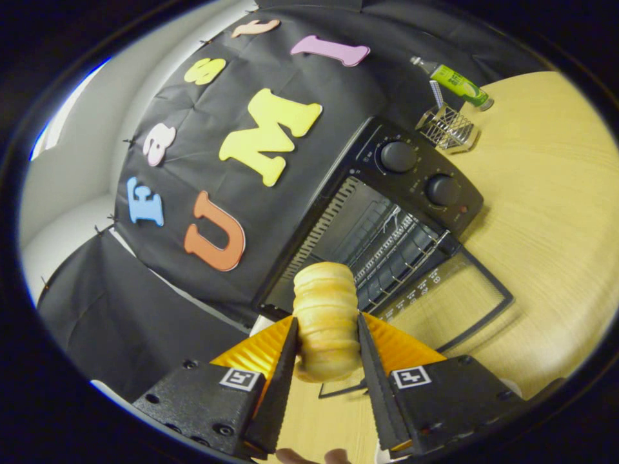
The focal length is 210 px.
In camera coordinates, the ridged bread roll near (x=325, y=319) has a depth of 0.122 metres.
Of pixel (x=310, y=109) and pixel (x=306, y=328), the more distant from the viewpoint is pixel (x=310, y=109).
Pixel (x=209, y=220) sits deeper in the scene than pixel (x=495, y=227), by 0.642 metres.
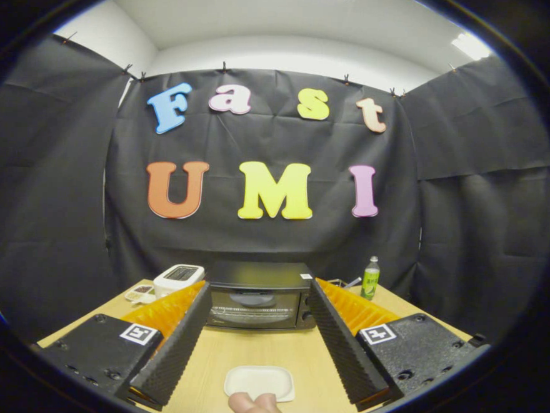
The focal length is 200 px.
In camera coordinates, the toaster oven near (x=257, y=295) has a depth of 0.446 metres.
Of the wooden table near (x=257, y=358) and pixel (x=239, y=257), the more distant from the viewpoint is pixel (x=239, y=257).
